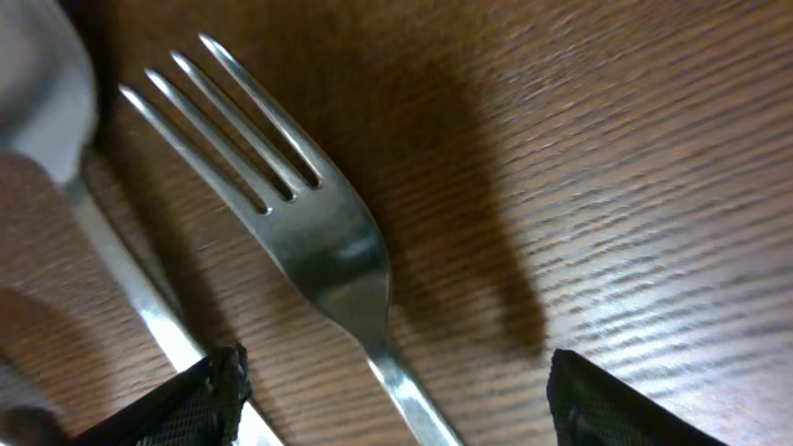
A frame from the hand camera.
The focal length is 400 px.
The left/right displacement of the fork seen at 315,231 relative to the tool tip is 1.8 centimeters left.
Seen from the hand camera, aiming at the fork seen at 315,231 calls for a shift up.
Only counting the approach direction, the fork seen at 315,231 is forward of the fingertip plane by 1.4 centimeters.
